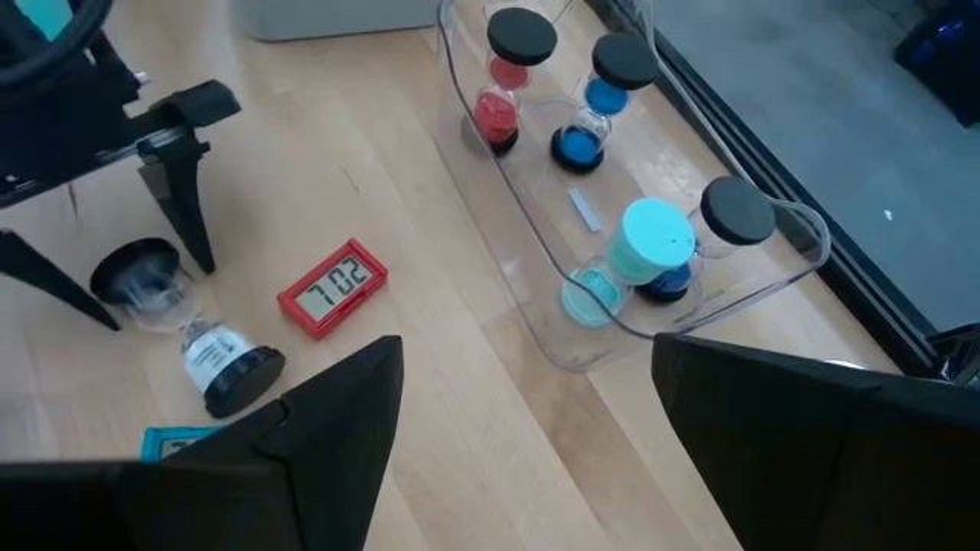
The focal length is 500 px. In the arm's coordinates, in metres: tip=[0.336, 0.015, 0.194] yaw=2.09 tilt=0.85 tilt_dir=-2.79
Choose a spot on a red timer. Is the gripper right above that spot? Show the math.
Red timer: at (325, 297)
Going straight down, the gripper lands at: (439, 464)
Error right in the picture ≈ -0.078 m
Error up in the picture ≈ 0.095 m
Picture right, in the arm's axes = (cos(yaw), sin(yaw)) = (cos(2.09), sin(2.09)) = (-0.496, 0.868)
Picture up, in the arm's axes = (-sin(yaw), cos(yaw)) = (-0.868, -0.496)
Move = error right × picture right + error up × picture up = -0.078 × (-0.496, 0.868) + 0.095 × (-0.868, -0.496) = (-0.044, -0.115) m
Target = tip + move = (0.336, 0.015) + (-0.044, -0.115) = (0.292, -0.100) m
Distance to move = √((-0.044)² + (-0.115)²) = 0.123 m
Lined up (within 0.02 m)? 0.123 ≥ 0.02, so no
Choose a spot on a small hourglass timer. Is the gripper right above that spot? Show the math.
Small hourglass timer: at (623, 61)
Going straight down, the gripper lands at: (439, 464)
Error right in the picture ≈ 0.100 m
Error up in the picture ≈ 0.244 m
Picture right, in the arm's axes = (cos(yaw), sin(yaw)) = (cos(2.09), sin(2.09)) = (-0.496, 0.868)
Picture up, in the arm's axes = (-sin(yaw), cos(yaw)) = (-0.868, -0.496)
Move = error right × picture right + error up × picture up = 0.100 × (-0.496, 0.868) + 0.244 × (-0.868, -0.496) = (-0.261, -0.034) m
Target = tip + move = (0.336, 0.015) + (-0.261, -0.034) = (0.075, -0.019) m
Distance to move = √((-0.261)² + (-0.034)²) = 0.263 m
Lined up (within 0.02 m)? 0.263 ≥ 0.02, so no
